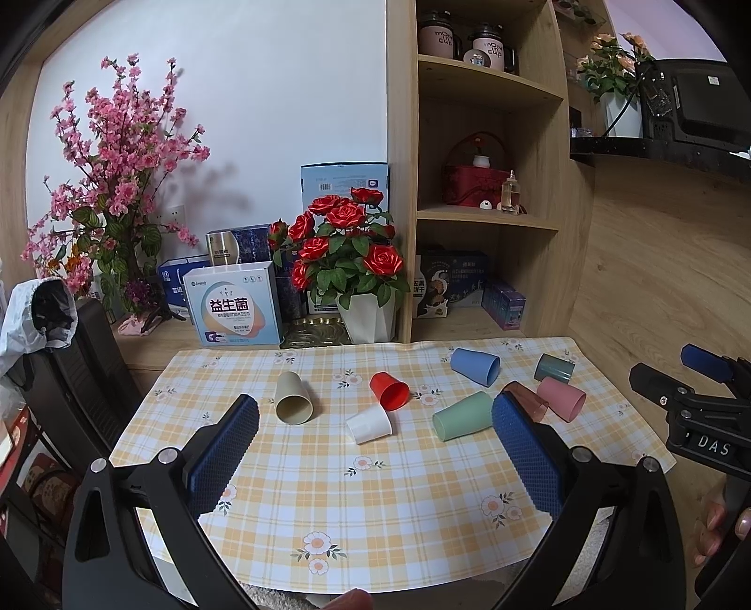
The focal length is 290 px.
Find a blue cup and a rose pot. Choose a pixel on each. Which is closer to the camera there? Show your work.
Blue cup: at (481, 367), depth ≈ 59.8 cm
Rose pot: at (369, 323), depth ≈ 72.9 cm
Comparison: 59.8 < 72.9
Answer: blue cup
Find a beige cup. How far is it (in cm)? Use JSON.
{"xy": [298, 409], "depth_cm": 54.3}
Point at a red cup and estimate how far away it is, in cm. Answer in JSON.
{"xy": [392, 392], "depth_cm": 57.7}
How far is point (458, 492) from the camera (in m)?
0.38
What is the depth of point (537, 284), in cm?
77.3
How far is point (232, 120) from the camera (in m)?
0.76
